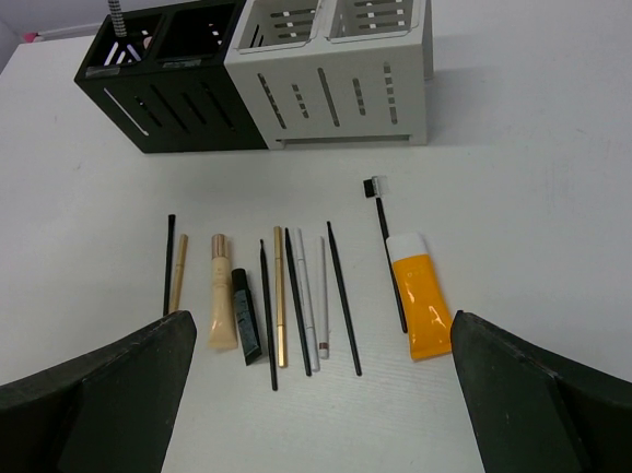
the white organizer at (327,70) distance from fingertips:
32 centimetres
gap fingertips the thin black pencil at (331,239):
30 centimetres
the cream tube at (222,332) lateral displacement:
10 centimetres to the left
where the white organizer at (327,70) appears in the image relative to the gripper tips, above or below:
above
